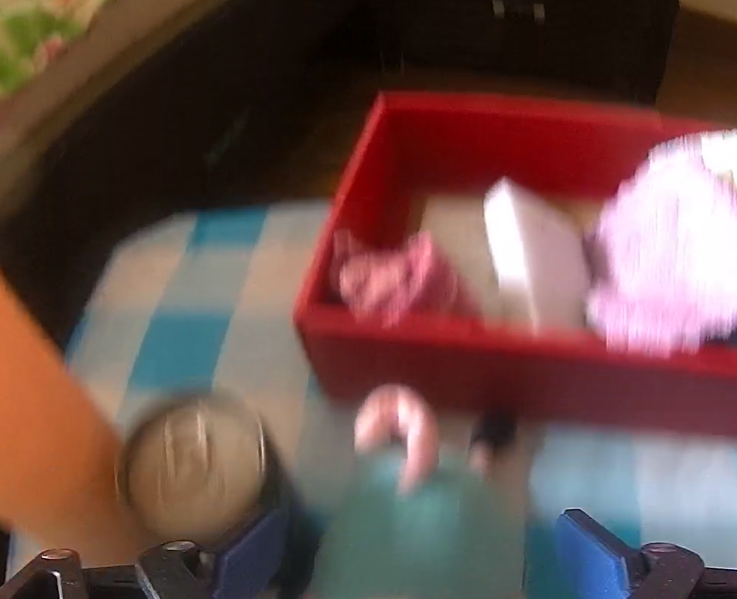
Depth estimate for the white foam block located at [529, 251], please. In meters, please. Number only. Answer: 0.270
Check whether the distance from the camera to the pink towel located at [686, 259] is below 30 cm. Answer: Yes
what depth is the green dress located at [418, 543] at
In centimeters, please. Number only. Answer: 15.7
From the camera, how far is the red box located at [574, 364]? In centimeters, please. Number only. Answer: 21.0
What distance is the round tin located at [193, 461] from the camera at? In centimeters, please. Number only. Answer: 16.6
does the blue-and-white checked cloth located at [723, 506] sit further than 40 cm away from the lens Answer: No
